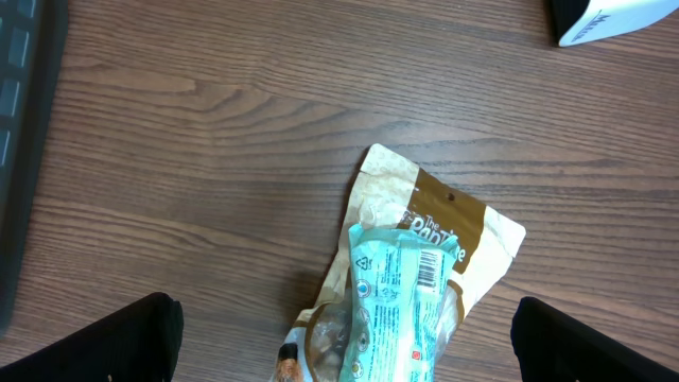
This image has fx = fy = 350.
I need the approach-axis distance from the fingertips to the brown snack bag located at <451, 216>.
Approximately 16.1 cm.
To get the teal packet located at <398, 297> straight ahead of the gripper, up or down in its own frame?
In the gripper's own frame, pointing straight at the teal packet located at <398, 297> requires the gripper to move down.
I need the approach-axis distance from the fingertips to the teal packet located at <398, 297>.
Approximately 11.1 cm.
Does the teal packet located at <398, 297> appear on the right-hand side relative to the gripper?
yes
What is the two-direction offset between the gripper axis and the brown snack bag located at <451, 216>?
You'd move 8.6 cm to the right and 6.3 cm down.
